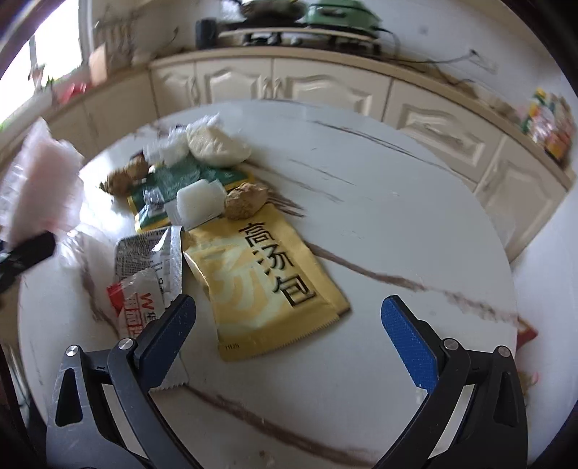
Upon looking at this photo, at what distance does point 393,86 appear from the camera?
0.52 meters

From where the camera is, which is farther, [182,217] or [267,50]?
[267,50]

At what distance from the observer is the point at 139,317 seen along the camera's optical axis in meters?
0.11

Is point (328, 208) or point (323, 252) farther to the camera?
point (328, 208)

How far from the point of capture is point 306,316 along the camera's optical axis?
0.12m

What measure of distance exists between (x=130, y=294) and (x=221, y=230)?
0.267ft

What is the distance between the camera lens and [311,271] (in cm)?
14.4

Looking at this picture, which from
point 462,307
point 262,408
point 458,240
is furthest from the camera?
point 458,240

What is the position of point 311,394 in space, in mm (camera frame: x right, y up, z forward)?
(13, -87, 96)

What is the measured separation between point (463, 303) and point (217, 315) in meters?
0.18

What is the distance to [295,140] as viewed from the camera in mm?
263

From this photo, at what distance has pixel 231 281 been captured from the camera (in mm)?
134

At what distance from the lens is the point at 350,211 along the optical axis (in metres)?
0.19

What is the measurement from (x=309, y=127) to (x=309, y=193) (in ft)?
0.49

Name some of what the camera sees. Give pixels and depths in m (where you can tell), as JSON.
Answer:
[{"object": "green packet", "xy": [181, 184]}, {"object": "white block", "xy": [197, 203], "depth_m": 0.161}, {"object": "yellow soup packet", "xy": [263, 281], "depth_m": 0.135}, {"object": "red-and-white sachet", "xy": [141, 292], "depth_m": 0.118}]

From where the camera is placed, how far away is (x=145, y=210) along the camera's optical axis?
16.6cm

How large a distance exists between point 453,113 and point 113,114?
1.52 metres

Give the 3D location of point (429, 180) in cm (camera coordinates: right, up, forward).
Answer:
(17.6, 6.3, 23.0)
